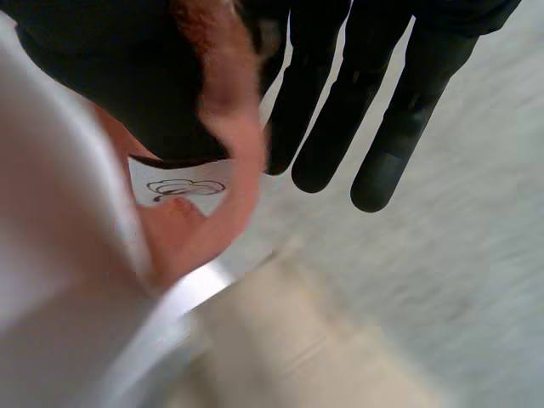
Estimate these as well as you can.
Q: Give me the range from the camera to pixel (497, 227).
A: Estimated at 20.6 in.
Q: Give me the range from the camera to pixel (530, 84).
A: Estimated at 19.4 in.
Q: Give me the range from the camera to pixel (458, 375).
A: Estimated at 22.0 in.
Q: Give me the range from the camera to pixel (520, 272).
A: Estimated at 20.8 in.
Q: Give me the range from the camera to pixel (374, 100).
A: Estimated at 20.2 in.
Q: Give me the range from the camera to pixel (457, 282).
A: Estimated at 21.2 in.
